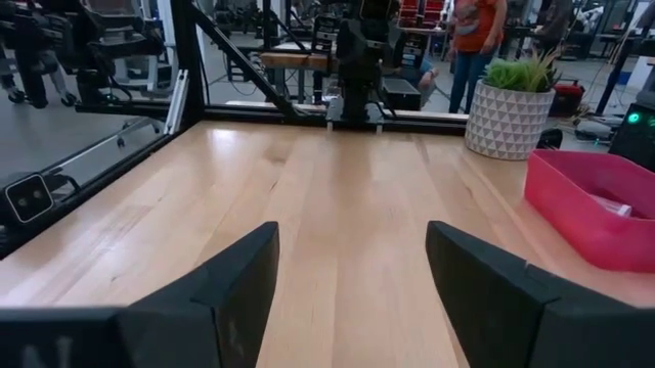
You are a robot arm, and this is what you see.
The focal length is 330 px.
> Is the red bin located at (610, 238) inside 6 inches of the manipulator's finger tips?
No.
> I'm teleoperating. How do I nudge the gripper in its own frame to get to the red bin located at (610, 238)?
Right: 10.8 inches, down: 4.4 inches, forward: 7.7 inches.
